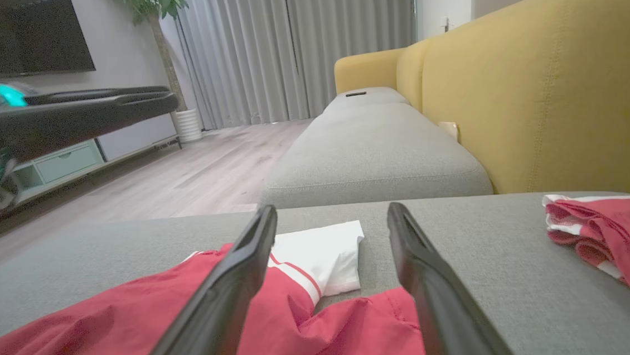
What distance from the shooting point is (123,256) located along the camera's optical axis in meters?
0.377

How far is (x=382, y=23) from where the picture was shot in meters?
3.341

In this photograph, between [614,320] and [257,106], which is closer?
[614,320]

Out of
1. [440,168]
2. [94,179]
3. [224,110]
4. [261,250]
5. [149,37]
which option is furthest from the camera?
[224,110]

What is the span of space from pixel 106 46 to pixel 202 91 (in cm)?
141.0

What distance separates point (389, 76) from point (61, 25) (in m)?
2.751

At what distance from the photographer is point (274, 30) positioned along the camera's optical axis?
357.3 centimetres

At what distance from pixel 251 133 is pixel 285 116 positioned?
0.718 metres

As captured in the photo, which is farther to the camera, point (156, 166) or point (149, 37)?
point (149, 37)

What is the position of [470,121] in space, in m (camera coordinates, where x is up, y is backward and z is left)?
(0.157, -0.757, -0.439)

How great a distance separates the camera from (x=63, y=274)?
0.358m

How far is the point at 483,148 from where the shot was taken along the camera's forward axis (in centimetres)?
67.0

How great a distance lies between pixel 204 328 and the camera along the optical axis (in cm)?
6.0

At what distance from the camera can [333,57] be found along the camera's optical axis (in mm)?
3575

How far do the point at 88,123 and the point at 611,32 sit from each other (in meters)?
0.658

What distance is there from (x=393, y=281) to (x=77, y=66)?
3.061 metres

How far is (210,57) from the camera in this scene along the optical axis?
3.834 meters

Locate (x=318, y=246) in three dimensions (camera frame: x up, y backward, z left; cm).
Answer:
(-7.1, -27.6, -0.3)

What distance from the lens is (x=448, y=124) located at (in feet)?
3.000

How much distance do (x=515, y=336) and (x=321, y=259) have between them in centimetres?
16.0

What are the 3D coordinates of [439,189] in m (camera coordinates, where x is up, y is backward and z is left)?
(-0.026, -0.582, -0.270)

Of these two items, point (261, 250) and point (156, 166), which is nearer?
point (261, 250)

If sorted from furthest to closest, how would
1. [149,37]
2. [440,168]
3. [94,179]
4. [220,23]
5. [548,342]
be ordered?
[220,23] → [149,37] → [94,179] → [440,168] → [548,342]
